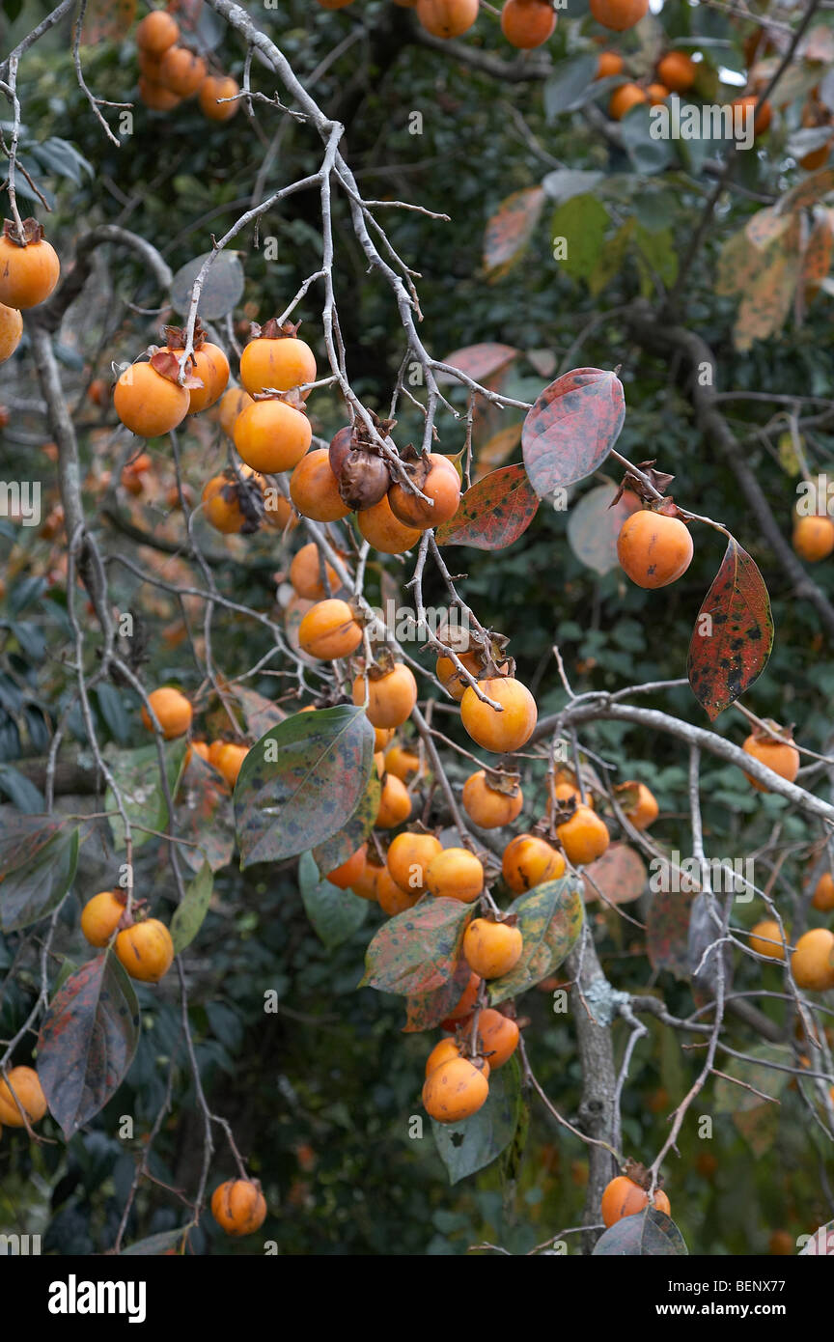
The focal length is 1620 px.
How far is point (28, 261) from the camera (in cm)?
97.9
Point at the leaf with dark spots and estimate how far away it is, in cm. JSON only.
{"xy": [731, 633], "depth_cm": 102.2}
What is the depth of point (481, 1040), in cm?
112.2
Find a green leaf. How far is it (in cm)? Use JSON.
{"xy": [302, 783], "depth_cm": 104.6}
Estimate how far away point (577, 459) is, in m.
0.92
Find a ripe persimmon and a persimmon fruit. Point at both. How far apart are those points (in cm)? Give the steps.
Ripe persimmon: pixel (653, 547), depth ≈ 96.0 cm
Persimmon fruit: pixel (503, 721), depth ≈ 94.8 cm
Difference in the image plane ≈ 13.6 cm
Depth difference = 96.0 − 94.8 = 1.2 cm
Distance = √(difference in the image plane² + depth difference²) = √(13.6² + 1.2²) = 13.7 cm
